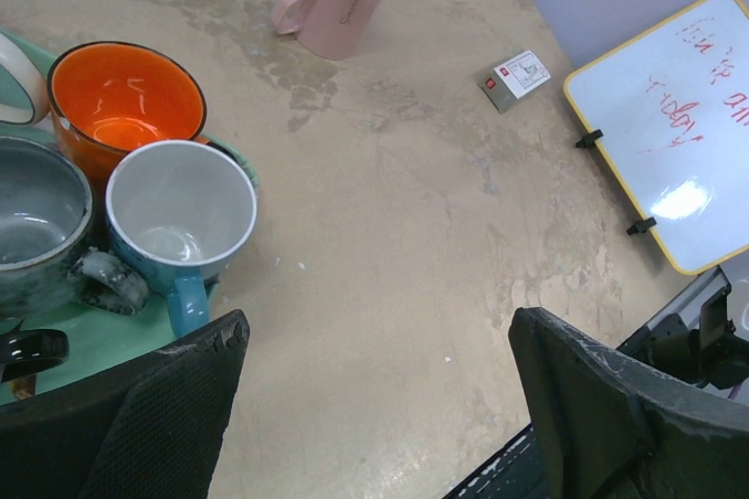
Between the pink mug at x=324, y=10 and the grey mug at x=22, y=266, which would max() with key set to pixel x return, the pink mug at x=324, y=10 or the grey mug at x=22, y=266? the pink mug
If something were placed exactly halfway between the pink mug at x=324, y=10 and the grey mug at x=22, y=266, would it appear to the left of the pink mug at x=324, y=10? yes
Which image direction, left or right, takes a centred tool away from the tray at x=109, y=338? right
A curtain is lowered over the photo from its top edge. Which of the orange mug at x=126, y=96 or the pink mug at x=324, y=10 gets covered first? the pink mug
